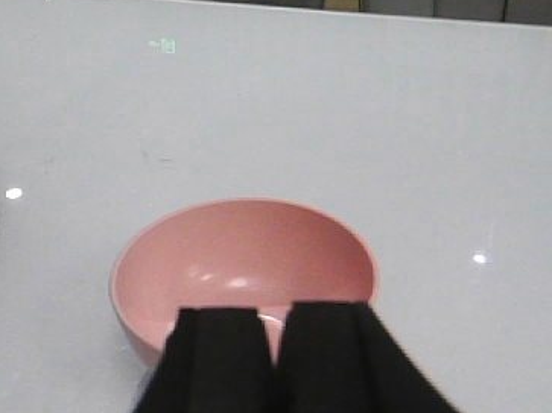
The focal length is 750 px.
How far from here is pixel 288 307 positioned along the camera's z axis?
1.403 ft

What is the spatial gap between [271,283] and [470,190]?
7.81 inches

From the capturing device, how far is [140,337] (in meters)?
0.335

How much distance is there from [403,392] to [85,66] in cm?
72.3

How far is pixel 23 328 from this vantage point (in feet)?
1.420

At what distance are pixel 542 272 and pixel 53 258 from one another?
1.016 feet

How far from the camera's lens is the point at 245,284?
43.6 centimetres

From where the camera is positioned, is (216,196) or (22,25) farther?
(22,25)

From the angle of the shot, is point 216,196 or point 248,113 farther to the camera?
point 248,113

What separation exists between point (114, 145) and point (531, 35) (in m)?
0.485

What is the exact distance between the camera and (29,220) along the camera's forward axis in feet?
1.710

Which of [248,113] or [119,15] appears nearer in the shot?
[248,113]

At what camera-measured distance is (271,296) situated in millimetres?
434

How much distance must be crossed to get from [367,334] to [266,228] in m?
0.330

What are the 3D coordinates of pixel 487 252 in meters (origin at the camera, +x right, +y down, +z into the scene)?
(0.137, 0.030, 0.493)

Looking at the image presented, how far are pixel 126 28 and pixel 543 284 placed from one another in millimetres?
574

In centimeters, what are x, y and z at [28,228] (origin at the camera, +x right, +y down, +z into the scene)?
(-17.0, 1.5, 51.3)

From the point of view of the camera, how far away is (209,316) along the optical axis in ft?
0.354

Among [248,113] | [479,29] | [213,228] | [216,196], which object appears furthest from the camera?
[479,29]

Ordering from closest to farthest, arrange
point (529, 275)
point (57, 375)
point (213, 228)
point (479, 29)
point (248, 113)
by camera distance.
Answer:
point (57, 375), point (213, 228), point (529, 275), point (248, 113), point (479, 29)

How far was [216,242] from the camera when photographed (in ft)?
1.416

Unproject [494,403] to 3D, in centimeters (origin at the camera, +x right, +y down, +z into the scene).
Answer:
(11.0, 9.8, 38.8)

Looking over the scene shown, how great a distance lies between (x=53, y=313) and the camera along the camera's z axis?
0.443m
